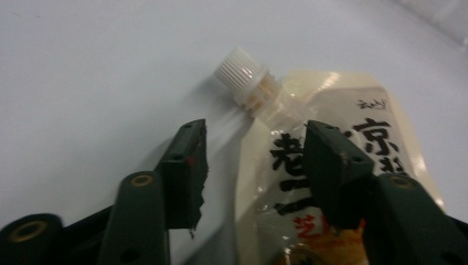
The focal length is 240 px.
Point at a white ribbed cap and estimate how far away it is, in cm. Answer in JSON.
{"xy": [241, 73], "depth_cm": 10.9}
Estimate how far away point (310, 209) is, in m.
0.091
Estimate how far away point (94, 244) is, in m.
0.057
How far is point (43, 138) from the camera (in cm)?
10.5
